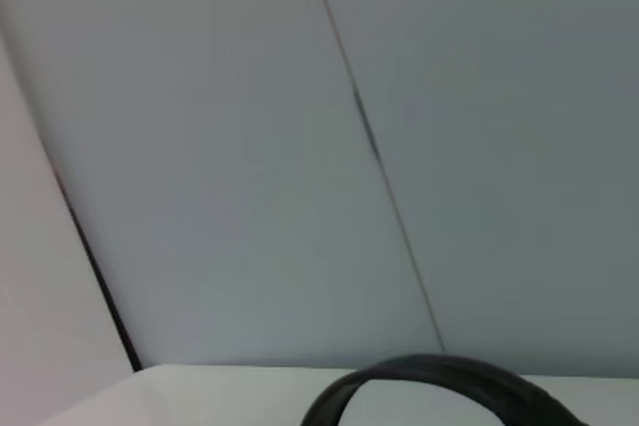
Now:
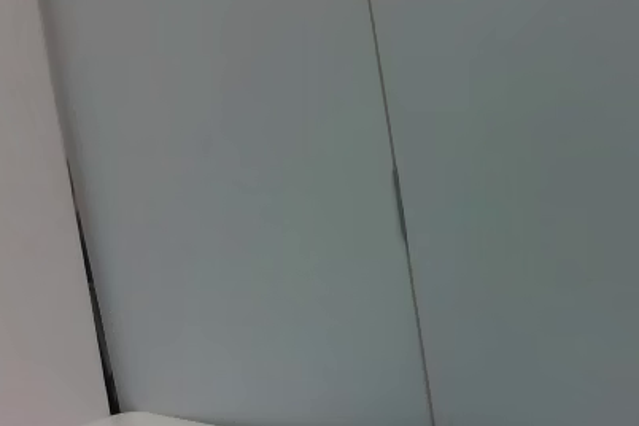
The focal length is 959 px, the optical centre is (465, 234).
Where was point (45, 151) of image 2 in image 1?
[16, 128]
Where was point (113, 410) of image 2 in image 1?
[135, 368]
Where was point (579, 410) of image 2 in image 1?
[570, 298]
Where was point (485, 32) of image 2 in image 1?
out of view
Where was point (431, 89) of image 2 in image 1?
[377, 5]
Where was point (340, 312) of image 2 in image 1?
[330, 240]
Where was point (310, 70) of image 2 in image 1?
[256, 4]
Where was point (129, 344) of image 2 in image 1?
[136, 302]
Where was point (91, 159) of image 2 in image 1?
[63, 129]
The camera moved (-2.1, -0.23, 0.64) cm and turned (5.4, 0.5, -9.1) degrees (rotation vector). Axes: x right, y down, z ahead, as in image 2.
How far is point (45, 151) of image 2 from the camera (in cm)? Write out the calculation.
Match in image 1: (16, 128)
Lens distortion: small
With the camera's turn undone = (16, 128) rotated by (-5.4, -0.5, 9.1) degrees = (25, 148)
Parallax in x = 25 - 45 = -20 px
Pixels from centre = 25 - 465 = -440 px
Depth = (focal length * move right - pixels from centre * move ahead) / parallax = (959 * (-2.1) - (-440) * 0.64) / (-20) = (-2013.9 - (-281.6)) / (-20) = -1732.3 / (-20) = 86.6 cm
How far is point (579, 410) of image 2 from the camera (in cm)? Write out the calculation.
Match in image 1: (570, 298)
Lens distortion: small
With the camera's turn undone = (570, 298) rotated by (-5.4, -0.5, 9.1) degrees = (544, 405)
Parallax in x = 544 - 579 = -35 px
Pixels from centre = 544 - 465 = 79 px
Depth = (focal length * move right - pixels from centre * move ahead) / parallax = (959 * (-2.1) - 79 * 0.64) / (-35) = (-2013.9 - 50.56) / (-35) = -2064.46 / (-35) = 59.0 cm
